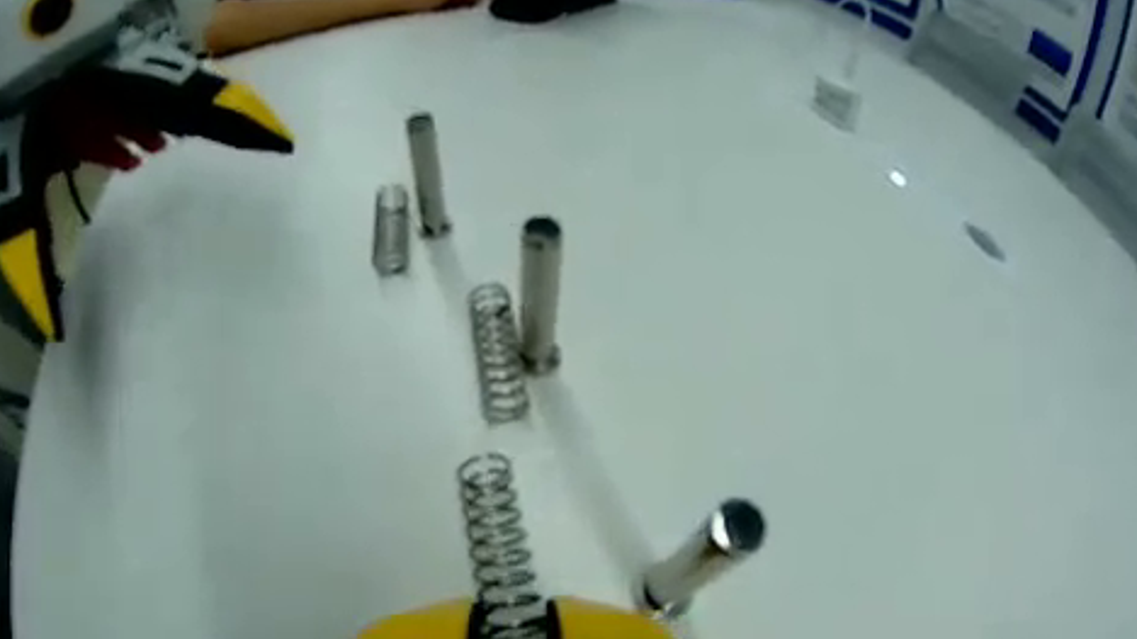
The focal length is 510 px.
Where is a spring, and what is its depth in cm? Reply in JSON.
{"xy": [511, 598], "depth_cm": 12.8}
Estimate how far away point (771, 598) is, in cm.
12.5
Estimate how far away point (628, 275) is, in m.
0.210
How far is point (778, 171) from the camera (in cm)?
27.7
